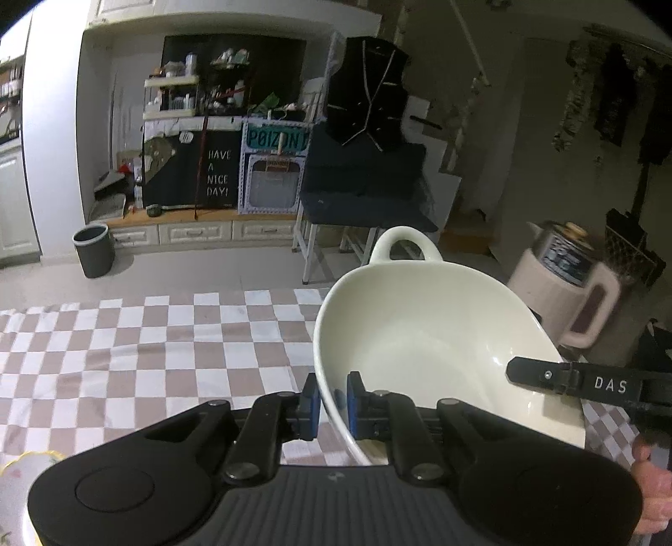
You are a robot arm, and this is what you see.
Question: From this vantage point, how far off is the point at (533, 198)?
Answer: 2.20 m

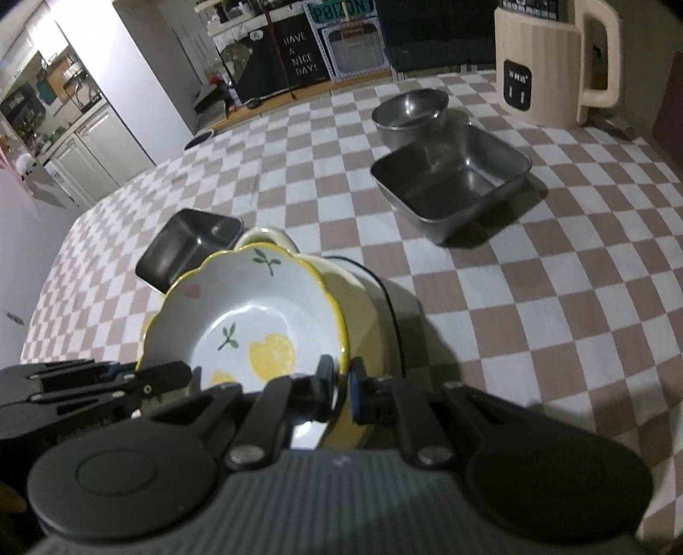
Question: From this vantage point, how far off is the point at (308, 118)?
Answer: 0.47 m

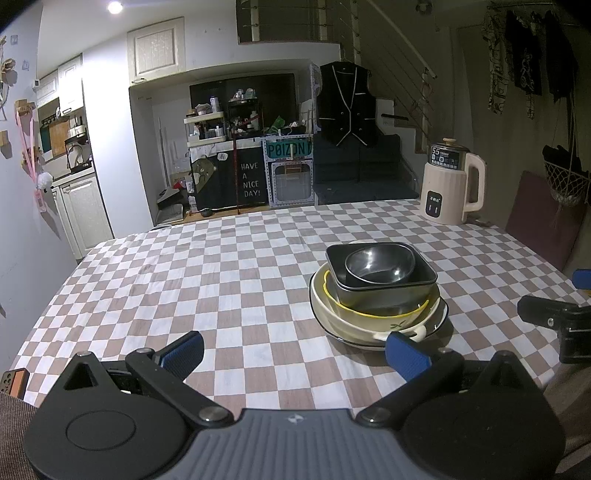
Question: From this vantage point, how far off is the point at (348, 201)?
Answer: 1.96 m

